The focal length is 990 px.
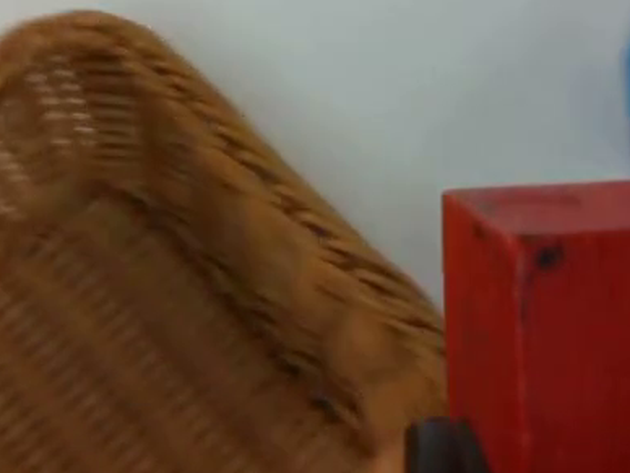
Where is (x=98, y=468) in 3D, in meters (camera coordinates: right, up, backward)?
(-0.069, -0.074, -0.317)

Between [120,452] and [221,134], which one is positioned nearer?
[221,134]

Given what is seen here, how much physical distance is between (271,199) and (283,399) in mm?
74

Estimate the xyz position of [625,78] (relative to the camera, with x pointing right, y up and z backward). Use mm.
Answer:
(113, 58, -364)

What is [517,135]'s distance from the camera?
0.358 meters

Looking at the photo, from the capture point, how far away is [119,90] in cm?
30.8

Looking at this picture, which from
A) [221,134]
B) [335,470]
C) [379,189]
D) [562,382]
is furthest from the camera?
[379,189]

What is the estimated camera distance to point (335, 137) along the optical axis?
0.358 m

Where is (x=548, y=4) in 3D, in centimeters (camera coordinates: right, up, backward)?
(8.8, 8.7, -37.3)

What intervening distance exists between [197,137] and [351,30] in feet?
0.338

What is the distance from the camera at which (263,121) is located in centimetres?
36.0

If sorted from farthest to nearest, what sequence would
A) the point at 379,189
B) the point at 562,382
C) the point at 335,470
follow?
the point at 379,189
the point at 335,470
the point at 562,382

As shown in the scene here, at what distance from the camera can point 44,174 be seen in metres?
0.328

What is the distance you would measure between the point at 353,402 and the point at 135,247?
9.1 centimetres

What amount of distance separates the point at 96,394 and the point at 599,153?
0.194 metres

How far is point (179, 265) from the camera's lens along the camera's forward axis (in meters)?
0.336

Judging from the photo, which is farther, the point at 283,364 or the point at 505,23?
the point at 505,23

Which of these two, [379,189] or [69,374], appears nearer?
[69,374]

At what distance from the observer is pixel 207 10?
373 millimetres

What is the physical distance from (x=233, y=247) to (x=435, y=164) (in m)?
0.084

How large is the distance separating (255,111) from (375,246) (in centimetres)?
6.7

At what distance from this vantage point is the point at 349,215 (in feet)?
1.147

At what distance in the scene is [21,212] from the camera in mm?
332
